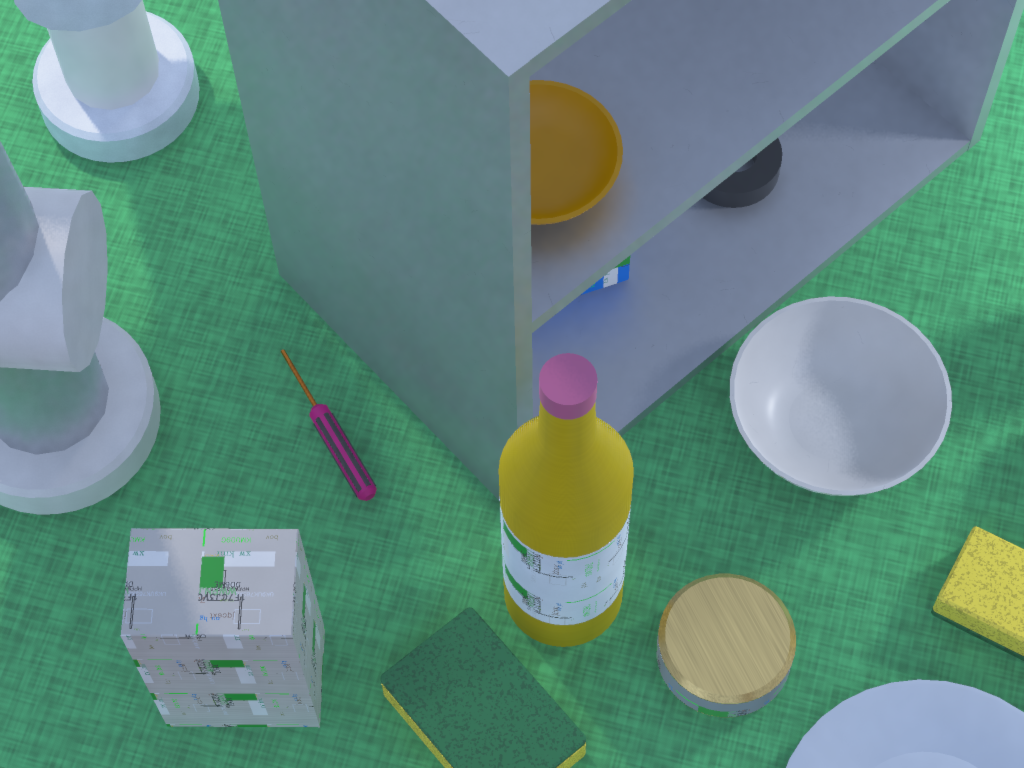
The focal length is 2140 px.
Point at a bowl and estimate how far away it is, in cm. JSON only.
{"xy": [840, 396], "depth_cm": 142.4}
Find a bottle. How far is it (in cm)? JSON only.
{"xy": [565, 511], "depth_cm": 117.5}
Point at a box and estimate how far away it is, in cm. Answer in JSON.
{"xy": [225, 626], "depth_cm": 118.6}
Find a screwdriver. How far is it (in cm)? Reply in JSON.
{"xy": [338, 443], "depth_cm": 140.2}
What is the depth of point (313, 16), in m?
1.091
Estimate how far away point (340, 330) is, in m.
1.442
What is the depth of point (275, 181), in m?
1.338
